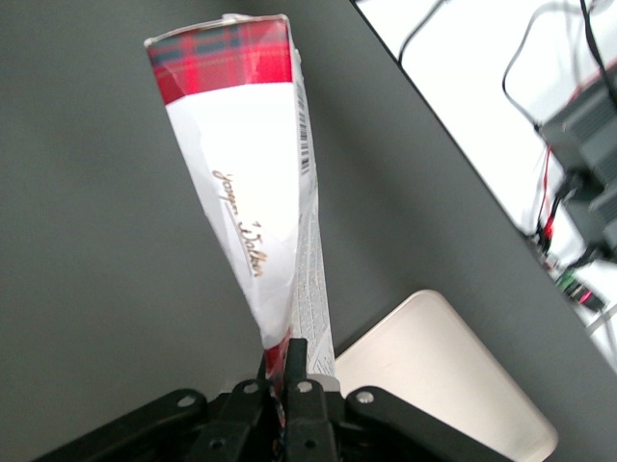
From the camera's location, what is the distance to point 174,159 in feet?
1.682

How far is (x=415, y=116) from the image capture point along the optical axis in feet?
1.775

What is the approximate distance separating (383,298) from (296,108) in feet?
1.614

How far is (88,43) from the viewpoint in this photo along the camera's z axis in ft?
1.584

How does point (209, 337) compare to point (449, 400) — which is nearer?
point (209, 337)

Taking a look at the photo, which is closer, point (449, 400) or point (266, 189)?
point (266, 189)

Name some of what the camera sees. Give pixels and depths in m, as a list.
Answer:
- box [250, 202]: 0.114 m

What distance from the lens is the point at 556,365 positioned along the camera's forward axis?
2.024 ft

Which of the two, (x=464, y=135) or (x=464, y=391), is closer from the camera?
(x=464, y=135)

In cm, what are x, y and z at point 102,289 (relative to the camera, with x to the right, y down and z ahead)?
(-29.4, 7.5, 52.5)

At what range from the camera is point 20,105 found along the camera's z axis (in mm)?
484

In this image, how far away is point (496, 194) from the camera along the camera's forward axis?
22.53 inches

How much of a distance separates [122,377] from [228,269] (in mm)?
223

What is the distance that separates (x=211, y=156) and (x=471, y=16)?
57.5 centimetres

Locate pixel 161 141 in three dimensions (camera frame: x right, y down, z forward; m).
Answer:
(-0.204, -0.129, 0.508)

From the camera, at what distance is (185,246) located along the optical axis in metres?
0.529

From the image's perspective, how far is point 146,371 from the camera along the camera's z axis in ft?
1.791

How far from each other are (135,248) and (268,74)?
1.577 feet
